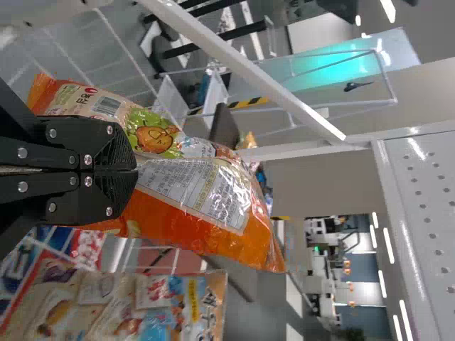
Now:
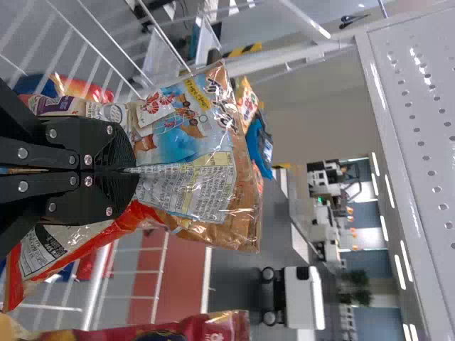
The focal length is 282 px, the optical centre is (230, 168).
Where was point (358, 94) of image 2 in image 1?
[361, 155]
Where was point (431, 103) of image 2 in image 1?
out of view
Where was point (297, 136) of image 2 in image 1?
[298, 189]
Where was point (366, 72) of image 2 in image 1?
[384, 187]
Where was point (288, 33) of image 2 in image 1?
[295, 90]
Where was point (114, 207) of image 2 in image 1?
on the gripper
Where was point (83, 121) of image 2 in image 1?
on the gripper
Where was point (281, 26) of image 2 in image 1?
[288, 83]
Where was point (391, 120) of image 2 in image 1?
[413, 251]
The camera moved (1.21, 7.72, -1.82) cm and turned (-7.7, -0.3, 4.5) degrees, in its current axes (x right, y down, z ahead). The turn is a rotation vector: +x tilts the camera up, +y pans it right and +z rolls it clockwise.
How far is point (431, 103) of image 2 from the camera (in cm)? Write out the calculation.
In image 1: out of view, so can't triangulate
Depth ≈ 27.4 cm
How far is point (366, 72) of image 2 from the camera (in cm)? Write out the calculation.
In image 1: (384, 187)
Lens distortion: small
Corrected for the turn = (384, 187) rotated by (7.7, 0.3, -4.5) degrees = (386, 137)
Shift in y = 137 - 72 = 65 px
Pixels from centre = 137 - 168 = -31 px
Depth = (focal length × move down - pixels from centre × move ahead) / shift = (282 × 7.72 - (-31) × (-1.82)) / 65 = (2177.04 - 56.42) / 65 = 2120.62 / 65 = 32.6 cm
